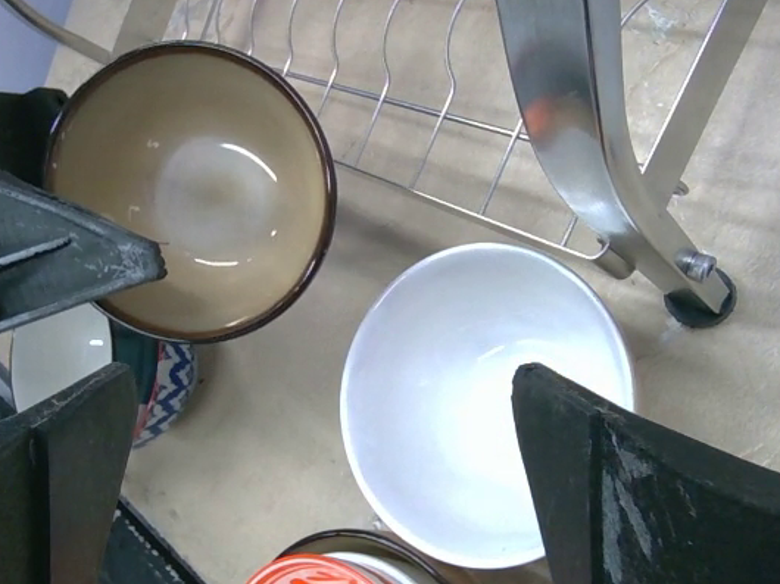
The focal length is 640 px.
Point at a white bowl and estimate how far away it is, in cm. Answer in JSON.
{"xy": [486, 309], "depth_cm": 26.2}
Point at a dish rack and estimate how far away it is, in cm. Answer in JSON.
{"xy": [364, 18], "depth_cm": 38.6}
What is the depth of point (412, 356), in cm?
27.1
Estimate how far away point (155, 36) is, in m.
0.436
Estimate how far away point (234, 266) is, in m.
0.252
